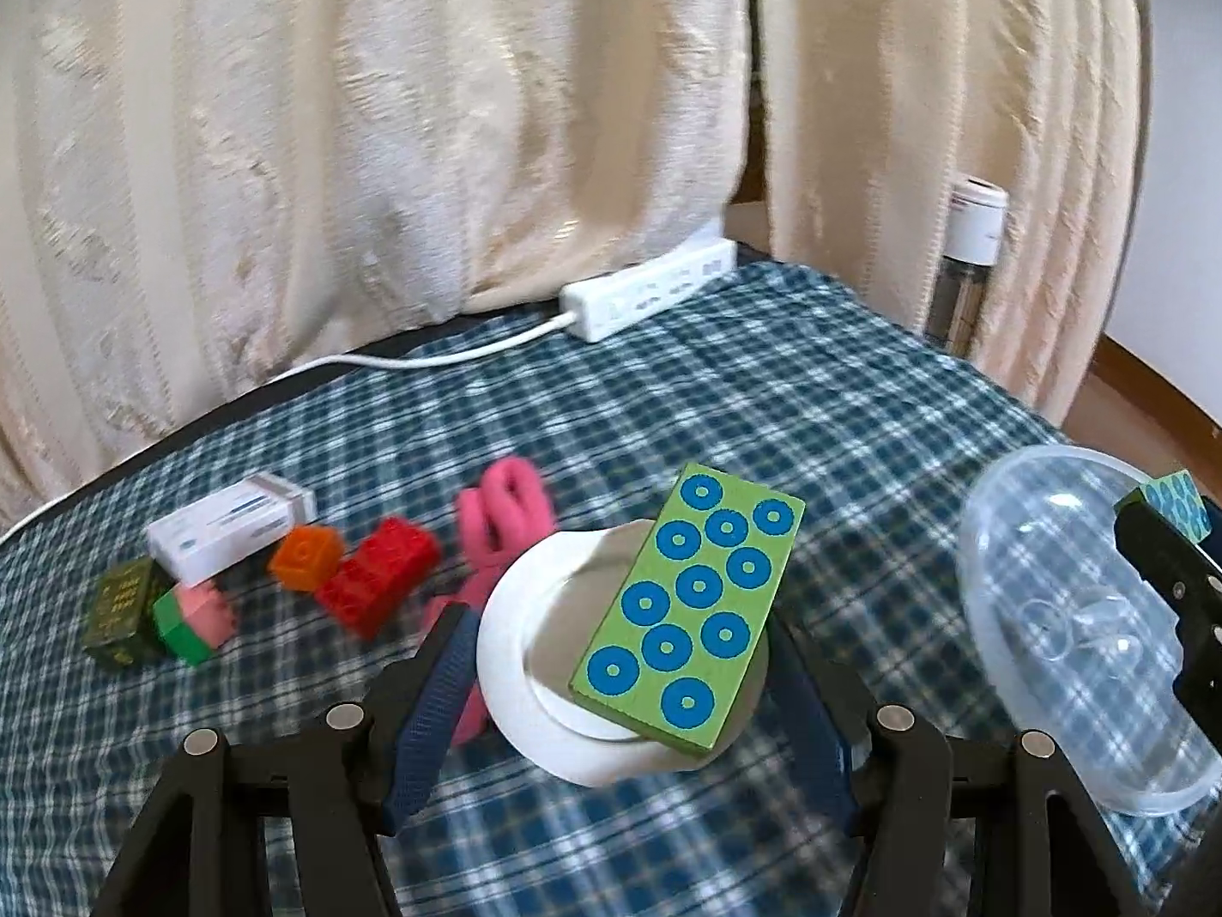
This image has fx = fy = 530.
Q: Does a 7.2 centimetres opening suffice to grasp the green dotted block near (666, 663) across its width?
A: Yes.
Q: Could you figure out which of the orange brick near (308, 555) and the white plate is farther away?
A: The orange brick.
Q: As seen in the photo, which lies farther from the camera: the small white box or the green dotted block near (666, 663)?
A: The small white box.
